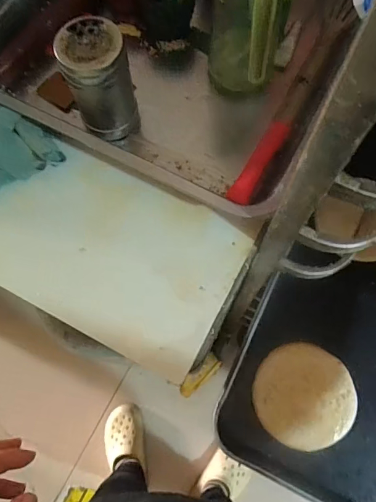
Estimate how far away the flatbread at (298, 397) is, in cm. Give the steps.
Edges: (305, 342), (305, 452)
Real span: about 13.1 cm
Span in pixels = 452 - 342 = 110 px
Focal length: about 400 px
Depth = focal length * real span / span in pixels = 400 * 13.1 / 110 = 47.6 cm
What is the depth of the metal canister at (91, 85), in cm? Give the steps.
Edges: (78, 16), (120, 139)
Real span: about 13.2 cm
Span in pixels = sqrt((120 - 78)^2 + (139 - 16)^2) = 130 px
Depth = focal length * real span / span in pixels = 400 * 13.2 / 130 = 40.6 cm
